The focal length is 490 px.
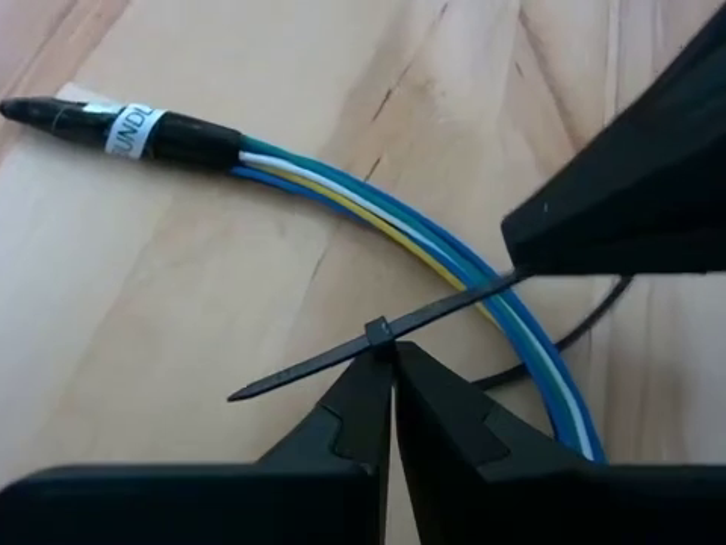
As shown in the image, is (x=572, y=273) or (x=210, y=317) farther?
(x=210, y=317)

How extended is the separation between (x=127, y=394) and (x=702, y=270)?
136mm

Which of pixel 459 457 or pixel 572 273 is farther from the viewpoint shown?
pixel 572 273

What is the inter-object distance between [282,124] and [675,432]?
0.17 meters

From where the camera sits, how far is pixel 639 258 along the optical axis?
0.11m

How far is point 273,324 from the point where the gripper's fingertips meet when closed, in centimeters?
4.5

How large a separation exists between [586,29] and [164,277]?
0.23 metres

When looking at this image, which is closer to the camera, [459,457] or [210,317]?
[459,457]

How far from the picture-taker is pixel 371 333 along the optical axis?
0.11 metres

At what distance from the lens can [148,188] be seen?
0.478 ft

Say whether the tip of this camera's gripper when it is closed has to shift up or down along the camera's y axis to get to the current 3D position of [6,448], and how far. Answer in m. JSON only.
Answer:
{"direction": "down", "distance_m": 0.021}

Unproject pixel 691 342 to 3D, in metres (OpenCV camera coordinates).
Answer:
(0.120, 0.026, 0.180)

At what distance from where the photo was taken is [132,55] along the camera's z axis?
0.16 m

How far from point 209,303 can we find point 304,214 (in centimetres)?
4.2

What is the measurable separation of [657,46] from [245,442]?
0.890ft

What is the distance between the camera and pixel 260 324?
0.457ft

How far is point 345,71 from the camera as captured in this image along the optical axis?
18.6 cm

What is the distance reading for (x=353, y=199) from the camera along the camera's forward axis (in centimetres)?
15.6

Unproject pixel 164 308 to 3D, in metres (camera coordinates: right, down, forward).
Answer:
(-0.055, 0.010, 0.133)

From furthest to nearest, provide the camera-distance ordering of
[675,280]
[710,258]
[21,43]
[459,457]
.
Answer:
[675,280] > [21,43] > [710,258] > [459,457]

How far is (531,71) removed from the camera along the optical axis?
0.710ft

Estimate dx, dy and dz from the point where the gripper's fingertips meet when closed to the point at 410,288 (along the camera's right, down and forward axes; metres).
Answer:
(0.008, -0.015, 0.047)

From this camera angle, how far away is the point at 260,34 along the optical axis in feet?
0.60

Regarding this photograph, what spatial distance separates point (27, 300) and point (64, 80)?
7.4 cm

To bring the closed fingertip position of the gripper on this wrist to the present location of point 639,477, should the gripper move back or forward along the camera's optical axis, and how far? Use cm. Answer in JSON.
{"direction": "back", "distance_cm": 7.4}

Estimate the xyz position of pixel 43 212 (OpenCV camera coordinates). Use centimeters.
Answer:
(-9.0, -1.7, 13.4)

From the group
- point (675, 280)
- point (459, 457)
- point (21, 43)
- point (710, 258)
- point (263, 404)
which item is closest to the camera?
point (459, 457)
